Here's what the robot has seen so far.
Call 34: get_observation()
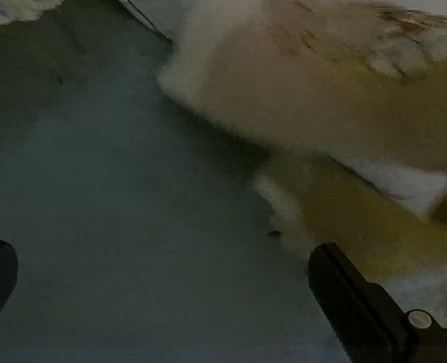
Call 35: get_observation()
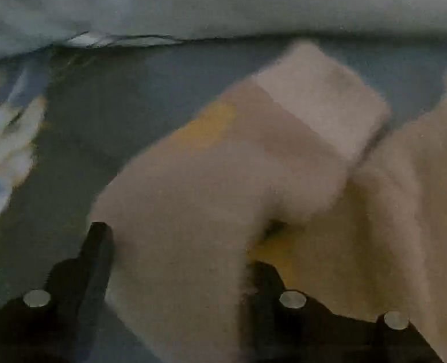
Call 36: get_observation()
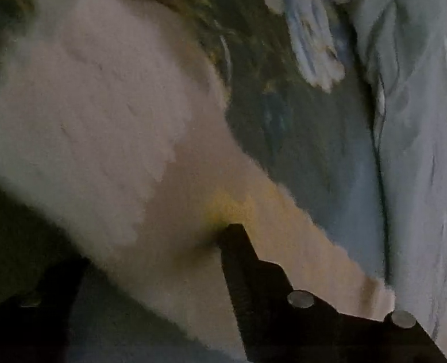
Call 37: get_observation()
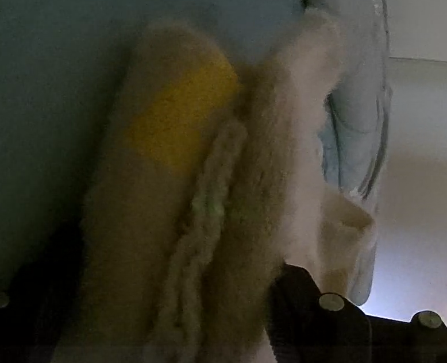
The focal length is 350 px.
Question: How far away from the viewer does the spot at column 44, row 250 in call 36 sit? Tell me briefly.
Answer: Estimated at 4.0 inches.

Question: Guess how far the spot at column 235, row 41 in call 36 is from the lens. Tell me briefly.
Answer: It's about 6.8 inches away.

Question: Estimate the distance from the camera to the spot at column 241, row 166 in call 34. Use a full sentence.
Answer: The spot at column 241, row 166 in call 34 sits about 12.6 inches away.

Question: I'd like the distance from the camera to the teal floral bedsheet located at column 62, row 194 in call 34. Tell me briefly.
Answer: Looks like 8.2 inches.

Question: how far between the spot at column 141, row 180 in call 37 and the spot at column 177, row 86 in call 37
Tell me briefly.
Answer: ~1.4 inches

